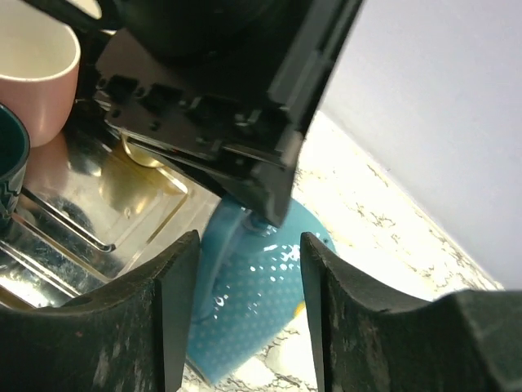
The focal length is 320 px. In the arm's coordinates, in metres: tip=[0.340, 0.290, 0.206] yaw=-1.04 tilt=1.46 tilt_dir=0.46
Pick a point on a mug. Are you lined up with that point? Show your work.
Mug: pixel (261, 302)
Spot straight below the gripper: (240, 248)
Error right in the image: about 0.017 m
Error up in the image: about -0.022 m
Image right, in the arm's axes = (cos(yaw), sin(yaw)) = (cos(-1.04), sin(-1.04)) = (0.506, -0.862)
Image up, in the arm's axes = (-sin(yaw), cos(yaw)) = (0.862, 0.506)
Move = error right * image right + error up * image up = 0.017 * (0.506, -0.862) + (-0.022) * (0.862, 0.506) = (-0.010, -0.026) m
Goal = tip + move = (0.340, 0.290) + (-0.010, -0.026) = (0.330, 0.264) m
Distance to move = sqrt((-0.010)^2 + (-0.026)^2) = 0.028 m
Lined up (within 0.02 m)? 0.028 >= 0.02, so no
